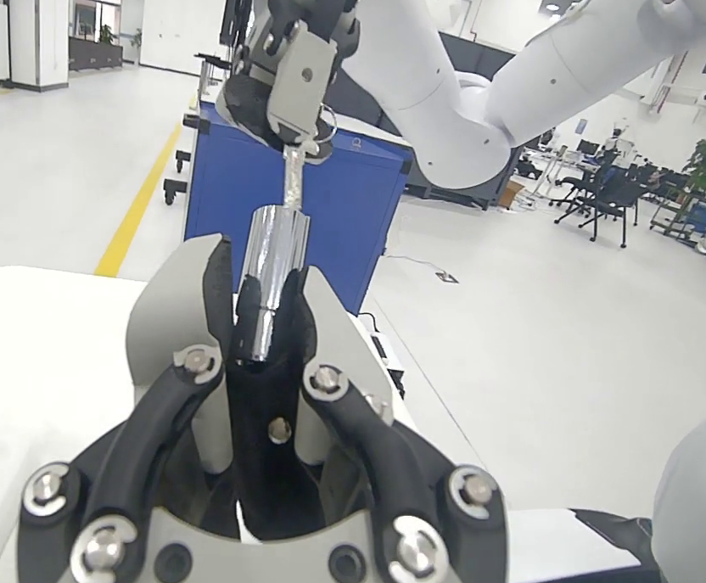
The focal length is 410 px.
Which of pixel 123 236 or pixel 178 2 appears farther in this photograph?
pixel 178 2

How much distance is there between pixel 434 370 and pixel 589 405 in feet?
2.387

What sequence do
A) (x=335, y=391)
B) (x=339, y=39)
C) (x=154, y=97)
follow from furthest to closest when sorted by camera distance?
(x=154, y=97) > (x=339, y=39) > (x=335, y=391)

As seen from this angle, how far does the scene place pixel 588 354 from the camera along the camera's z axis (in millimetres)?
2510

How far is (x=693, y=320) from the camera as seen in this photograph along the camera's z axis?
355.3cm

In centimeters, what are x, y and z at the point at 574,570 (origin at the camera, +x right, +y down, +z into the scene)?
(34.6, 43.7, 69.7)

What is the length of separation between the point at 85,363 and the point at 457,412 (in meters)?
1.516

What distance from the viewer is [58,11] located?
178.75 inches

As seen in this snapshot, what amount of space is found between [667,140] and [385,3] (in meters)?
8.539

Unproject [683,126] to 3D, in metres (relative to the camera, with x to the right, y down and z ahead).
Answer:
(5.022, -2.510, 6.869)

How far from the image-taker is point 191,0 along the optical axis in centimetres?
581.3

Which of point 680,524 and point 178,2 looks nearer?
point 680,524

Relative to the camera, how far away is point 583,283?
3629 millimetres

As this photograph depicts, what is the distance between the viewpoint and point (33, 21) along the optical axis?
4200mm

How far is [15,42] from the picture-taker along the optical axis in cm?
428.2

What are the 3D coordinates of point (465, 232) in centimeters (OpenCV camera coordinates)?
(104.3, -56.3, 410.1)

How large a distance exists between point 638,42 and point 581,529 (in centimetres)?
79.6

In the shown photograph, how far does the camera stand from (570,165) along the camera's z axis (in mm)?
6356

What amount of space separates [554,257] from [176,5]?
6453 mm

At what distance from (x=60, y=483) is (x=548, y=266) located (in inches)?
161.02

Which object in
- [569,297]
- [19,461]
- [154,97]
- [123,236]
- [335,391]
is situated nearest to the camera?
[335,391]

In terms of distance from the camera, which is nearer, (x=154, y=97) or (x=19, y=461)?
(x=19, y=461)

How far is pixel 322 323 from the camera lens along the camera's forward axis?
0.348 ft
